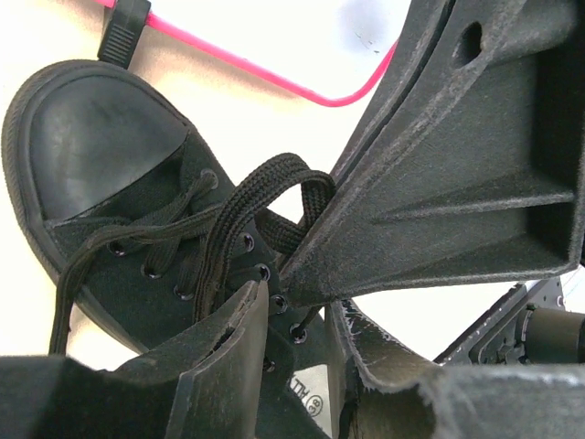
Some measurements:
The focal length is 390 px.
Question: Guess how far the spot at [362, 37] is from the lens.
Answer: 8.3 inches

Question: Which is nearest the camera out of the spot at [248, 216] and the spot at [26, 198]?
Answer: The spot at [248, 216]

Question: How far does the camera sit from the spot at [577, 58]?
Answer: 3.0 inches

